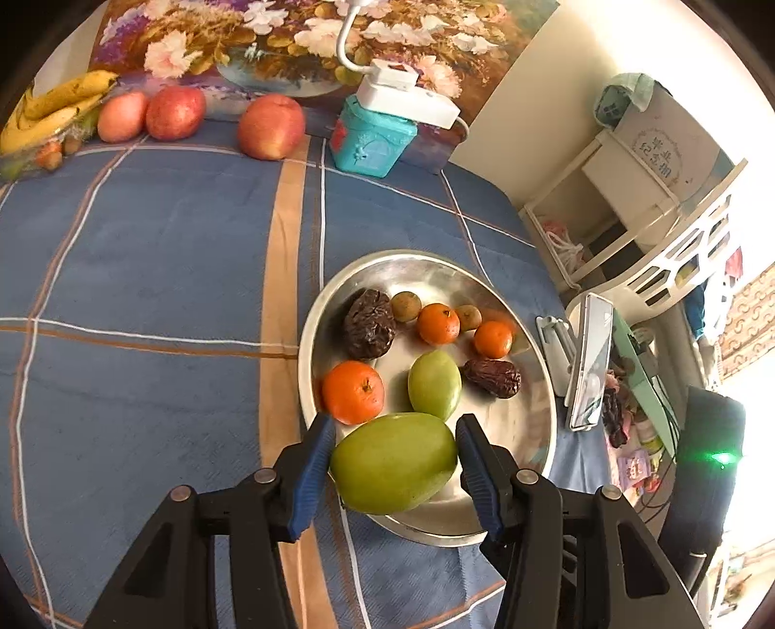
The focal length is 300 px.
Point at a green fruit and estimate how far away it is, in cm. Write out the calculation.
Location: (434, 374)
Edges: (409, 374), (461, 391)
Span in pixels = sqrt((461 - 409)^2 + (391 - 374)^2) = 55 px
True span ≈ 3.8 cm
Distance = focal length * true span / span in pixels = 300 * 3.8 / 55 = 20.7 cm
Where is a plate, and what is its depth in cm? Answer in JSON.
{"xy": [520, 424], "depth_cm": 25.6}
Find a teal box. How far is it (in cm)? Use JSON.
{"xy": [367, 141], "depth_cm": 27.4}
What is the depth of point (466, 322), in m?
0.27
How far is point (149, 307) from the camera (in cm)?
15.1
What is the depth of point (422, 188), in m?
0.37
